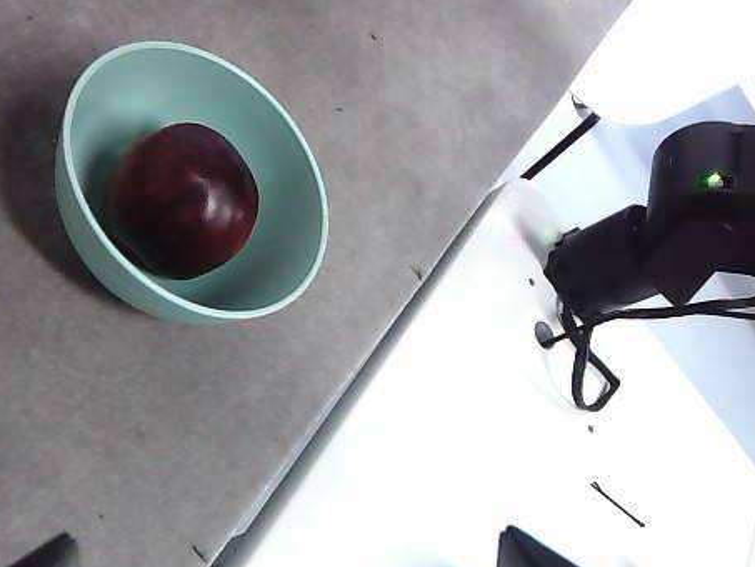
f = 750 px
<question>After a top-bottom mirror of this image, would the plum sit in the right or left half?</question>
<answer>left</answer>
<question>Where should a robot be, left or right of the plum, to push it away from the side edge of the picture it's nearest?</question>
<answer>left</answer>
